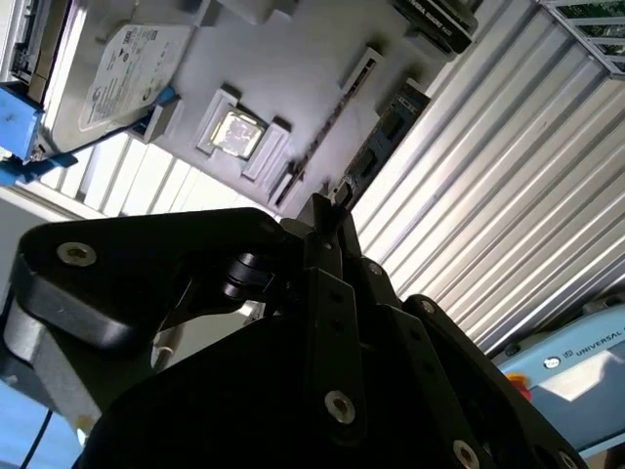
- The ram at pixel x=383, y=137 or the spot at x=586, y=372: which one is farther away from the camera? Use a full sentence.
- Out of the ram at pixel x=383, y=137 and the spot at x=586, y=372, the one further from the camera is the spot at x=586, y=372.
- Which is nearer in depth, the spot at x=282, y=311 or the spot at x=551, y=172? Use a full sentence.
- Between the spot at x=282, y=311 and the spot at x=551, y=172, the lens is nearest to the spot at x=282, y=311.
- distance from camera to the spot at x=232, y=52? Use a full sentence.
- Relative to the camera, the spot at x=232, y=52 sits at a depth of 0.288 m.
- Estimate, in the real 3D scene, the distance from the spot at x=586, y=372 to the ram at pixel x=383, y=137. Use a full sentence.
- A straight line from the spot at x=586, y=372 to the ram at pixel x=383, y=137 would be 0.429 m long.
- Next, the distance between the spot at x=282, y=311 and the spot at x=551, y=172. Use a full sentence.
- The distance of the spot at x=282, y=311 from the spot at x=551, y=172 is about 0.329 m.
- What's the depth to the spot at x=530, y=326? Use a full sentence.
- The distance between the lens and the spot at x=530, y=326 is 0.422 m.
